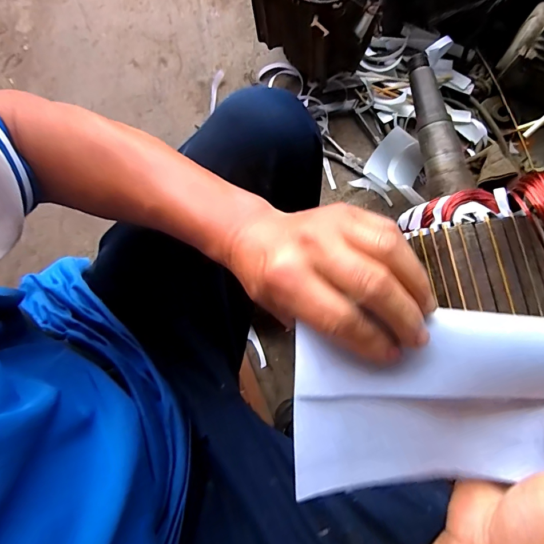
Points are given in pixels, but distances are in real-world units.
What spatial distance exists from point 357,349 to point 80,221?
2.626ft

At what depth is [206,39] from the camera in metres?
0.889

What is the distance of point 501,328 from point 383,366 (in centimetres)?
8.2

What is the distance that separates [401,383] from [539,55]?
2.694 feet

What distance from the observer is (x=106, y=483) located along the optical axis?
1.071 ft

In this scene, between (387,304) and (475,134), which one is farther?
(475,134)

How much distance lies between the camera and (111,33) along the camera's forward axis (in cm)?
88.8

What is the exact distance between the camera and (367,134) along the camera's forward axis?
2.666 feet

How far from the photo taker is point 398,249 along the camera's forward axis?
0.665ft

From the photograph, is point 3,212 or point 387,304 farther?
point 3,212

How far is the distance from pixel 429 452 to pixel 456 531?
0.046m

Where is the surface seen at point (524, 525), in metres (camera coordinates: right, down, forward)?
(0.134, 0.131, 0.199)

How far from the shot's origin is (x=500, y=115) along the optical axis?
2.524 feet

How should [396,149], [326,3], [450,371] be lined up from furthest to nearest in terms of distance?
[396,149] > [326,3] > [450,371]

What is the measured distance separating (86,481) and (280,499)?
157mm

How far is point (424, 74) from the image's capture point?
0.666 metres

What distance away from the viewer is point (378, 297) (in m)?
0.195

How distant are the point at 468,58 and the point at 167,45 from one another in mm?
725

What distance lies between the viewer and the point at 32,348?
377 millimetres

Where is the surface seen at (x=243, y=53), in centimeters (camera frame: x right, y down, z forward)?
(-6.8, -54.9, 88.4)

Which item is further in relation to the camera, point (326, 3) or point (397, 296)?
point (326, 3)

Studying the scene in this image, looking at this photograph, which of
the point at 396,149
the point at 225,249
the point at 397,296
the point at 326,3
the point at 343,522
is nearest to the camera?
the point at 397,296

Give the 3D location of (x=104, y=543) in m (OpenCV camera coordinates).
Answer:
(-0.112, 0.184, 0.297)
